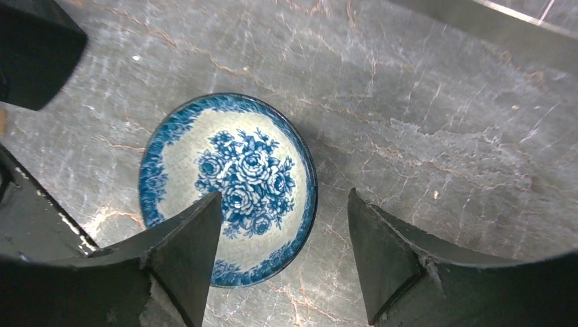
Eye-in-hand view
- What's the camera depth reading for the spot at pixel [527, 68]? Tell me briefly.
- Looking through the camera, the spot at pixel [527, 68] is about 18.7 cm away.
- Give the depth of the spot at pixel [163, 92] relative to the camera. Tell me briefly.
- The spot at pixel [163, 92] lies at roughly 25.2 cm from the camera.
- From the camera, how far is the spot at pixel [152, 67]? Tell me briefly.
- The depth of the spot at pixel [152, 67] is 25.5 cm.
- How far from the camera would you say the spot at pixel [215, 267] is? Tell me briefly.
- The z-distance from the camera to the spot at pixel [215, 267] is 19.1 cm.
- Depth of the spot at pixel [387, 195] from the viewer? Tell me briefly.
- The estimated depth of the spot at pixel [387, 195] from the camera is 20.9 cm.
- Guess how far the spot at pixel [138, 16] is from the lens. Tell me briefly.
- The estimated depth of the spot at pixel [138, 16] from the camera is 25.7 cm.
